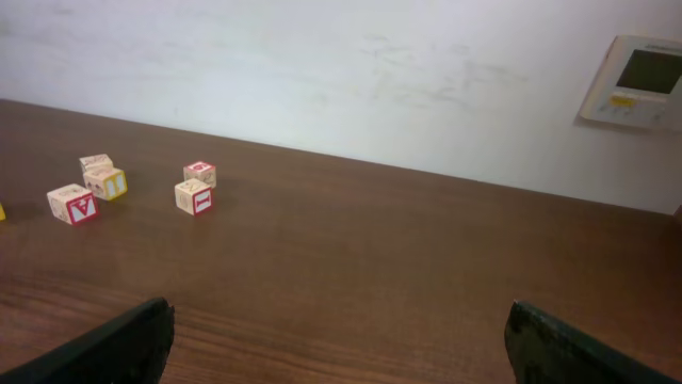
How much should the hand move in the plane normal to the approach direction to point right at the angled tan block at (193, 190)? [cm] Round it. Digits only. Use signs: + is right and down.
-17, 10
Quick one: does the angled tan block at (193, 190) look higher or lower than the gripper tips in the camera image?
higher
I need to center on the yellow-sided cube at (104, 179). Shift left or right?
left
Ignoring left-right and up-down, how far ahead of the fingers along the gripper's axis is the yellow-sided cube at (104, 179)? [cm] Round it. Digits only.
30
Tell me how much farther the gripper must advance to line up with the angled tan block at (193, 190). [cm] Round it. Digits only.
30
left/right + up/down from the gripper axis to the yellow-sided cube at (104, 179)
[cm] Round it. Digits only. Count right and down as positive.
-28, 9
